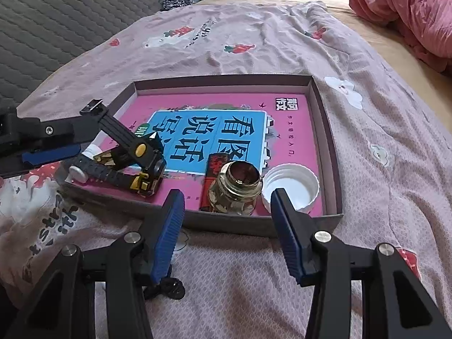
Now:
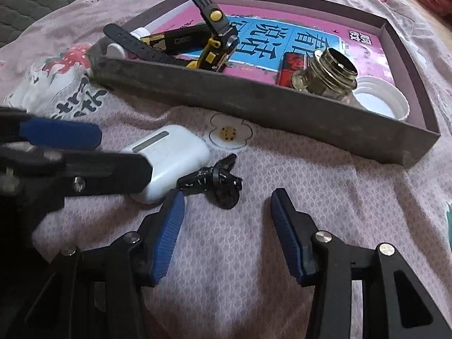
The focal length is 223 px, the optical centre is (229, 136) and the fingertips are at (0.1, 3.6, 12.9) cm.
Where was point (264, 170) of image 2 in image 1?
[200, 265]
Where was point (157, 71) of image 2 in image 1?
[109, 199]
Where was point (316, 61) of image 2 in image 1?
[219, 181]
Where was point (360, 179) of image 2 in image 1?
[276, 259]
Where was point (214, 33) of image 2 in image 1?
[142, 167]
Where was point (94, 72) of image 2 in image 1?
[64, 190]
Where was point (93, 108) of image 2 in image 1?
[71, 223]
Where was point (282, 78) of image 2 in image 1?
[205, 188]
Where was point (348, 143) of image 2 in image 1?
[264, 233]
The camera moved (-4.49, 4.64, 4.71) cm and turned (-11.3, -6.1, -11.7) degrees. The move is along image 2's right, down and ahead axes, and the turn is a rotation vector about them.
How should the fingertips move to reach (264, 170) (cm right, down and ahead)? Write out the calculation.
Same point in image 1: (200, 265)
Lens distortion: too large to triangulate
Estimated depth ≈ 13.6 cm
Right of the camera = (x - centre x) * depth / focal length = (264 - 229) * 13.6 / 223 = 2.1 cm
Down from the camera = (y - centre y) * depth / focal length = (170 - 136) * 13.6 / 223 = 2.1 cm
Offset = (right, down, depth) - fingertips = (2.1, 2.1, 13.6) - (0.1, 3.6, 12.9) = (2.0, -1.5, 0.7) cm
Between the fingers? maybe
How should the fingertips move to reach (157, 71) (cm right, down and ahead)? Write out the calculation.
Same point in image 1: (109, 199)
Lens distortion: too large to triangulate
Estimated depth ≈ 14.8 cm
Right of the camera ≈ -5.1 cm
Down from the camera ≈ -4.7 cm
Offset = (right, down, depth) - fingertips = (-5.1, -4.7, 14.8) - (0.1, 3.6, 12.9) = (-5.2, -8.3, 1.9) cm
Between the fingers? no
